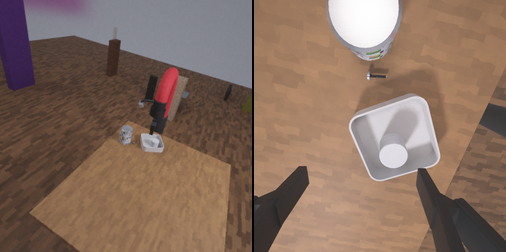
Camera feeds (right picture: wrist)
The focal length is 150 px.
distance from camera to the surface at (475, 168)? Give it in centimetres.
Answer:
109 cm.
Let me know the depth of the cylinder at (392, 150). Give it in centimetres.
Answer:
It's about 26 cm away.
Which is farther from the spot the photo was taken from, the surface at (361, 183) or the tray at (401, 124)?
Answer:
The surface at (361, 183) is the farther one.
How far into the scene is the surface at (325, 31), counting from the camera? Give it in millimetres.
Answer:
The surface at (325, 31) sits about 245 mm away.
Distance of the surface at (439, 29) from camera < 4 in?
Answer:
No.
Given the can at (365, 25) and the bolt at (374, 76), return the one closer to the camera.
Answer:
I'd say the can.
